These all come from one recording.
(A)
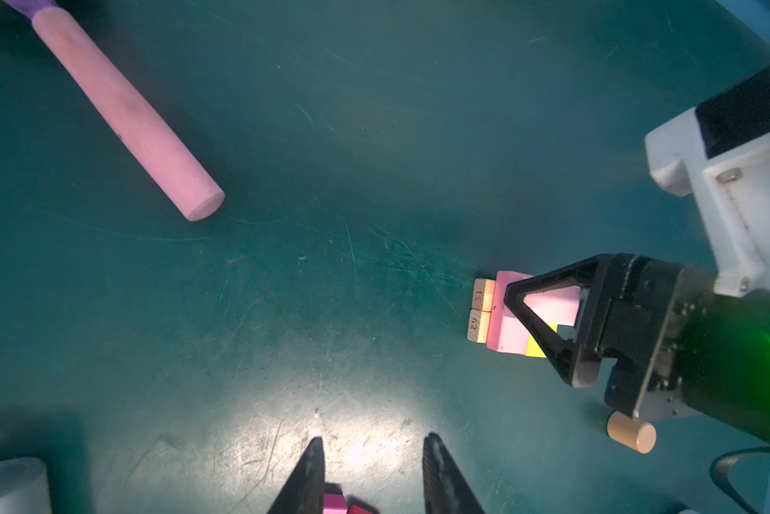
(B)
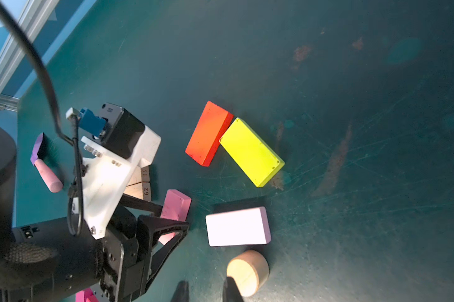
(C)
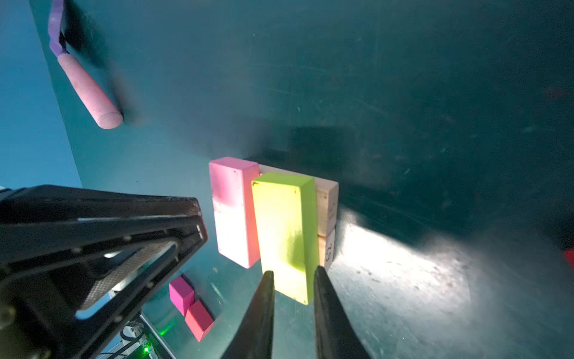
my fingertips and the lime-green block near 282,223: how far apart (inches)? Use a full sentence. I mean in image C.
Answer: The gap between the jaw tips and the lime-green block near 282,223 is about 1.0 in.
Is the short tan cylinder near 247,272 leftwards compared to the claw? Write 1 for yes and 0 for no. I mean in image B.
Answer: 0
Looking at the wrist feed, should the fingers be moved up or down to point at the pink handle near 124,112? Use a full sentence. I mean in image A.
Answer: To line up on the pink handle near 124,112, the camera view shows the gripper should go up.
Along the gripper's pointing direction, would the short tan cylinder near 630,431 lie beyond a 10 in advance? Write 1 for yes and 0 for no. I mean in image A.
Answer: 0
